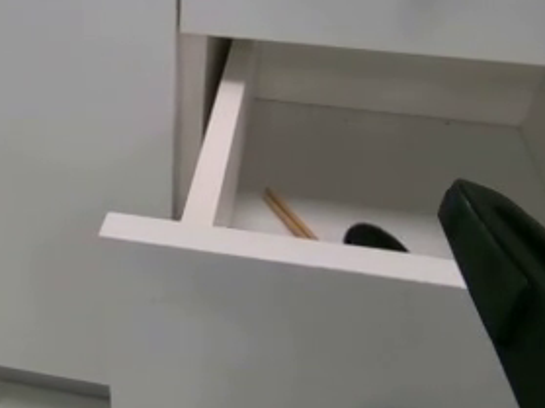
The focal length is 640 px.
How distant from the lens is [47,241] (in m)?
0.550

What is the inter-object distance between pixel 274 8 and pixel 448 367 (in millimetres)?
252

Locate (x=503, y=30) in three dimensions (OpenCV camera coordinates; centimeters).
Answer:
(14.1, -10.8, 43.7)

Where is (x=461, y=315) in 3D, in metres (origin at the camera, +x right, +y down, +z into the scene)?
(0.075, 0.046, 0.275)

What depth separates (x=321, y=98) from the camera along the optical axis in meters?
0.699

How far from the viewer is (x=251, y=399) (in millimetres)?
324

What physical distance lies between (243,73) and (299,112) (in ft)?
0.675

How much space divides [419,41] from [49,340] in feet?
1.456

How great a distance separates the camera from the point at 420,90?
69.7cm

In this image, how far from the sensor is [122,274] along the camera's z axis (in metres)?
0.273

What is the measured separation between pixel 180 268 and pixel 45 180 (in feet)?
0.957

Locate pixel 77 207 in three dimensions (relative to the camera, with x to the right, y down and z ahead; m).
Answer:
(-0.166, 0.003, 0.528)

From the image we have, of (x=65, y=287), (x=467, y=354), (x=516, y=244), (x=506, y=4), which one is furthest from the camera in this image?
(x=65, y=287)

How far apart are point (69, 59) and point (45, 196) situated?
128 mm

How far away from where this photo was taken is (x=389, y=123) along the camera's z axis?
0.688 meters

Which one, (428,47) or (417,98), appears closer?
(428,47)

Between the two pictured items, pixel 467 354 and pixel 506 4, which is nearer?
pixel 467 354

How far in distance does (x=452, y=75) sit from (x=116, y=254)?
50.8 centimetres

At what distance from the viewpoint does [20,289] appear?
58.7 cm

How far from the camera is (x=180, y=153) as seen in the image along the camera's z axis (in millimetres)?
497

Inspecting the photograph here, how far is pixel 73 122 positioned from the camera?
48.2 cm

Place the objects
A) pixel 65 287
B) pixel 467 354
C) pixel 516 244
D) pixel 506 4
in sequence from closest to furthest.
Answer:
pixel 516 244 < pixel 467 354 < pixel 506 4 < pixel 65 287

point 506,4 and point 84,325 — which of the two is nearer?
point 506,4
